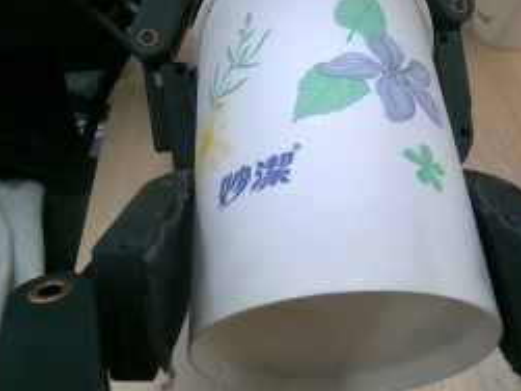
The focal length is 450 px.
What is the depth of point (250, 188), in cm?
7.0
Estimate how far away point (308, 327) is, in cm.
6.8
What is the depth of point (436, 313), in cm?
6.5
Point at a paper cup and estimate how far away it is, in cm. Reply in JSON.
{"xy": [345, 308], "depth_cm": 6.2}
